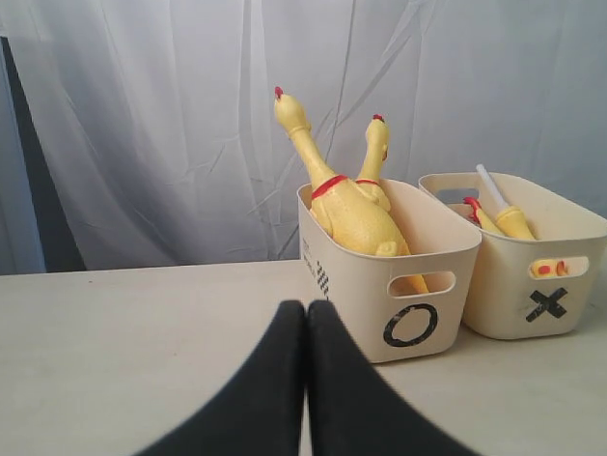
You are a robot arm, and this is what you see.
Find the distance between the surface at [219, 106] and the camera.
[A] 0.802 m
[B] 1.564 m
[A]
From the camera, how far is the surface at [256, 336]?
[A] 0.131 m
[B] 0.590 m
[C] 0.062 m
[D] 0.278 m
[B]
How far is it from the surface at [42, 187] over to the surface at [256, 336]?
[A] 0.867 m
[B] 0.440 m
[C] 1.216 m
[D] 0.618 m
[D]
I'm checking: the surface at [214, 67] further than 0.3 m from the camera?
[A] Yes
[B] No
[A]
what depth is the surface at [280, 247] at
[A] 0.558 m
[B] 0.932 m
[B]
Measure how far the surface at [221, 68] and the surface at [219, 106] are from each other.
[A] 0.064 m
[B] 0.032 m
[A]
Could you estimate how far the surface at [42, 187] is from the camera?
[A] 2.370 m
[B] 1.497 m
[C] 0.946 m
[C]
